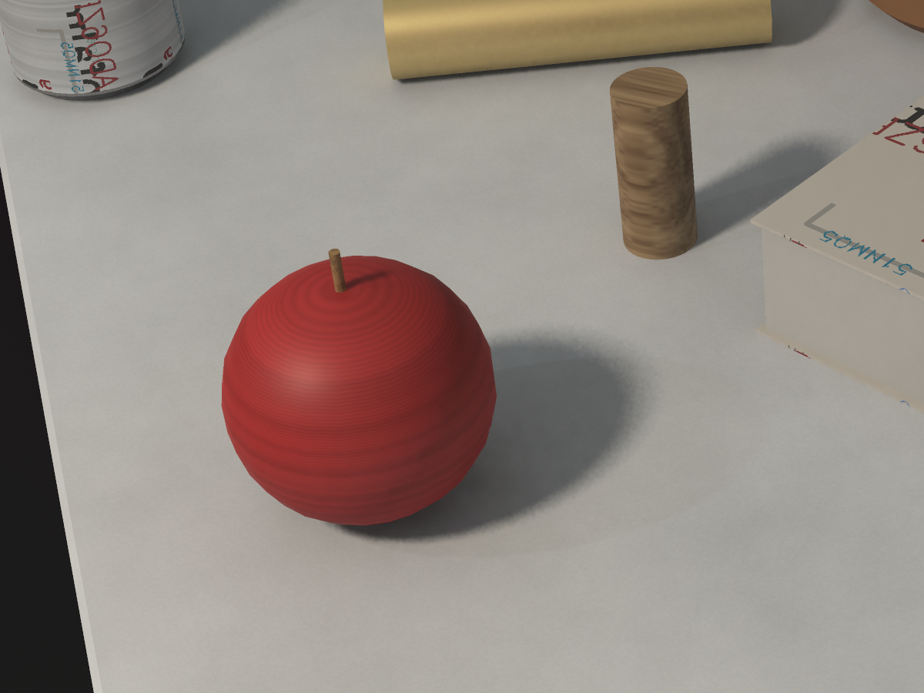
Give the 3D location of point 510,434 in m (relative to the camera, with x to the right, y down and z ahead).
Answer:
(0.012, 0.021, 0.581)

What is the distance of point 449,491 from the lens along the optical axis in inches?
21.68

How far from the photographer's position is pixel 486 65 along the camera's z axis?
27.74 inches

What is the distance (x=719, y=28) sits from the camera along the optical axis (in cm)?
69.5

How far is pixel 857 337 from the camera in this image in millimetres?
577

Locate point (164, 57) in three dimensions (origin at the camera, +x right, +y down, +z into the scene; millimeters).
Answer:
(-89, -86, 727)

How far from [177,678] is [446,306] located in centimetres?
10.0

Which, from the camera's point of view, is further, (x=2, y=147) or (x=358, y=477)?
(x=2, y=147)

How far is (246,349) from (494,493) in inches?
2.75

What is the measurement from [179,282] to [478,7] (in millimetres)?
123

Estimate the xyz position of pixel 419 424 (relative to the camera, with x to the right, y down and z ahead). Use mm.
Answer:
(-9, 17, 528)

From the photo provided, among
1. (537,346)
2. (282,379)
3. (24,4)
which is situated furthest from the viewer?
(24,4)

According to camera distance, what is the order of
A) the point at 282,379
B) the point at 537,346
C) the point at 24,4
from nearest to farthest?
the point at 282,379
the point at 537,346
the point at 24,4

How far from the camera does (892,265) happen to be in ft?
1.837

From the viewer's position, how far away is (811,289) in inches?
22.85

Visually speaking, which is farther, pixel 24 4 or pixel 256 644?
pixel 24 4

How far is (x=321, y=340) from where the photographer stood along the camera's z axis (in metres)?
0.528

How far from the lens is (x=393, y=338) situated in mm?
528

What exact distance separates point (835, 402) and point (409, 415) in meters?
0.112

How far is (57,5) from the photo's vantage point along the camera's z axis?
0.702m

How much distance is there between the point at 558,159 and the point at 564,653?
0.191 meters

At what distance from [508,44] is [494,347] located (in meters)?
0.124

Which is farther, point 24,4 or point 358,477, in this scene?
point 24,4
